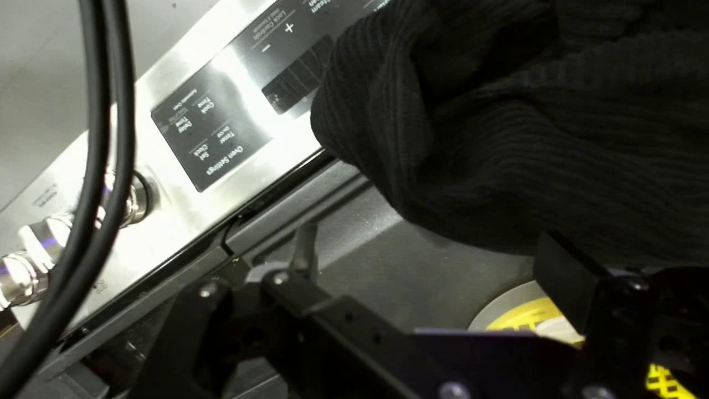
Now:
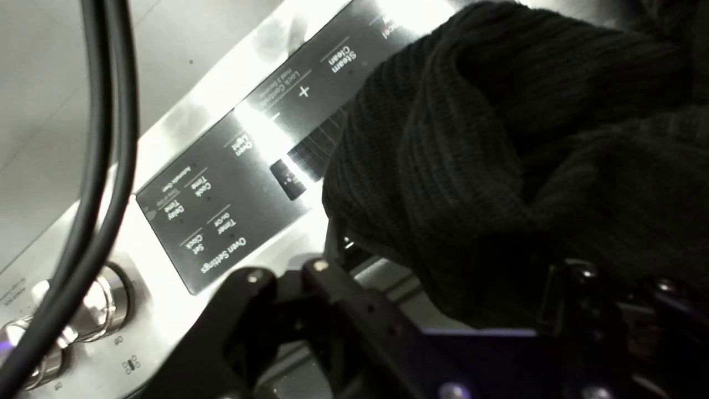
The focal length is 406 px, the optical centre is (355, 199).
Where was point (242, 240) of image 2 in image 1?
[240, 148]
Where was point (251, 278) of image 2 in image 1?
on the gripper
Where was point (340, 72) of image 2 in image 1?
[318, 12]
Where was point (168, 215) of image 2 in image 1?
[179, 129]
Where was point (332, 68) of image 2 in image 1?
[312, 9]
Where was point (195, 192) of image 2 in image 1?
[201, 109]
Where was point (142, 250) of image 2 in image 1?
[158, 158]
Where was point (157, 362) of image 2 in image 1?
[172, 246]
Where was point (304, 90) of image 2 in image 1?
[289, 26]
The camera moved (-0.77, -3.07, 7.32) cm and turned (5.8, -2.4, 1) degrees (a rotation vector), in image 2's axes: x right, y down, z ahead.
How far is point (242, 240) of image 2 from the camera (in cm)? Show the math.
Same point in image 1: (240, 148)
Lens distortion: small
With the camera's turn undone = (240, 148) rotated by (-5.8, 2.4, -1) degrees = (258, 192)
Disparity in y = 192 − 240 = -48 px
Pixels from centre = 192 − 199 = -7 px
Depth = (focal length × move down − pixels from centre × move ahead) / disparity = (406 × (-3.07) − (-7) × 7.32) / (-48) = (-1246.42 − (-51.24)) / (-48) = -1195.18 / (-48) = 24.9 cm
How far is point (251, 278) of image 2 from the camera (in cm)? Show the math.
Same point in image 1: it moves with the camera, so can't triangulate
Depth ≈ 11.1 cm
